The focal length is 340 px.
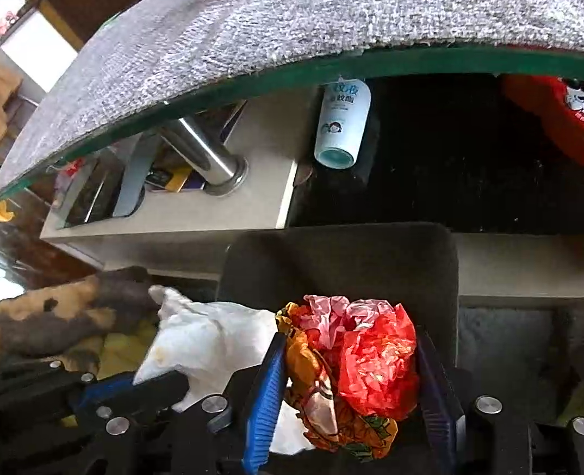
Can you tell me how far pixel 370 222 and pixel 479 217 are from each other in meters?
0.09

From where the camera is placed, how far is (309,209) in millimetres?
293

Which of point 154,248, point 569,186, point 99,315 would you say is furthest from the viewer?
point 154,248

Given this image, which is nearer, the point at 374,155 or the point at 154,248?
the point at 374,155

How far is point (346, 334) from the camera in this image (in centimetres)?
10.1

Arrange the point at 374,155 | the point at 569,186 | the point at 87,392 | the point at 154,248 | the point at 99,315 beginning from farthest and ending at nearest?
the point at 154,248
the point at 99,315
the point at 374,155
the point at 569,186
the point at 87,392

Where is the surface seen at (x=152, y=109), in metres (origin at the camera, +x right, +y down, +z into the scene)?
(-0.072, -0.064, 0.150)

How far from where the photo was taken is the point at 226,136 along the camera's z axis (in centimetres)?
37.4

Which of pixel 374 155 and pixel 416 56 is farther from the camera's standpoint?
pixel 374 155

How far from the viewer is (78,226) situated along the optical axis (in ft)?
1.51

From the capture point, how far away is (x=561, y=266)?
0.29 metres

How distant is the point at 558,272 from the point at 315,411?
0.36 metres

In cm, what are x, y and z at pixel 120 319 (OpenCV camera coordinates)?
(-21.2, 9.3, 36.2)

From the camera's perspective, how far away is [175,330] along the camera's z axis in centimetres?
16.7

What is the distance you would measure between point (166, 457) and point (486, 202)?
0.856ft

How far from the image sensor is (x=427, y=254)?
0.21 metres

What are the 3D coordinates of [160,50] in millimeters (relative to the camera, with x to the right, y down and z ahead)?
(-94, -127, 191)

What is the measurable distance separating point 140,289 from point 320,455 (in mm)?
317

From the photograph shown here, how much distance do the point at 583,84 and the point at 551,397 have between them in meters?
0.34

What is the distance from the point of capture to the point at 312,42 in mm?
111

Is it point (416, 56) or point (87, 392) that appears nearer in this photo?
point (416, 56)

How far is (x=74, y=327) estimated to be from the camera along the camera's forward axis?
291mm

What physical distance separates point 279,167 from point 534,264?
306 millimetres
